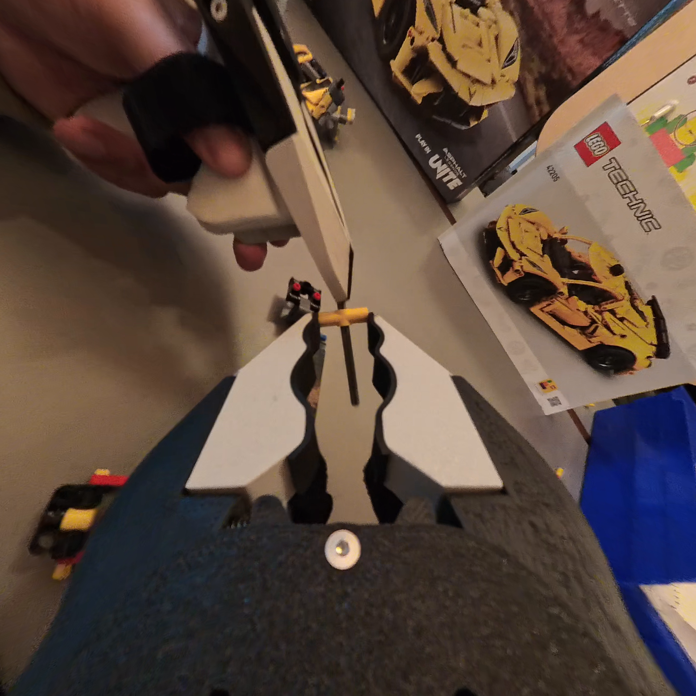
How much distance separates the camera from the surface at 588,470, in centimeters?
37.4
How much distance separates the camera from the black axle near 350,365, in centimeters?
15.8
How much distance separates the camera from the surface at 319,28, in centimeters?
41.9
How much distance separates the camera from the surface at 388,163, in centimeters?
38.9
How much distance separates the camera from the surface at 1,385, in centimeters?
12.7
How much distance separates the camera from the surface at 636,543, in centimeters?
26.6
